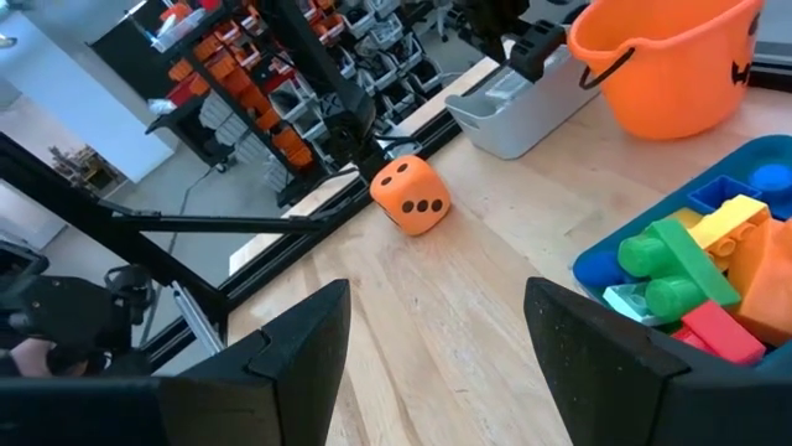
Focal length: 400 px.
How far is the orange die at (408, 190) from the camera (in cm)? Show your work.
Real size ≈ 10.4 cm
Opposite edges: (385, 166), (438, 220)
Size in pixels = √((438 - 385)² + (220 - 166)²) = 76 px
Depth = focal length · real size / size in pixels = 400 · 10.4 / 76 = 54.7 cm
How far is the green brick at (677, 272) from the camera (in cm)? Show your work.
Real size ≈ 4.3 cm
Opposite edges: (646, 294), (705, 254)
Size in pixels = √((705 - 646)² + (294 - 254)²) = 71 px
Depth = focal length · real size / size in pixels = 400 · 4.3 / 71 = 24.2 cm
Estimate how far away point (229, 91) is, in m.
2.391
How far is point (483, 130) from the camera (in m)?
0.541
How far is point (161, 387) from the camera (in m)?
0.035
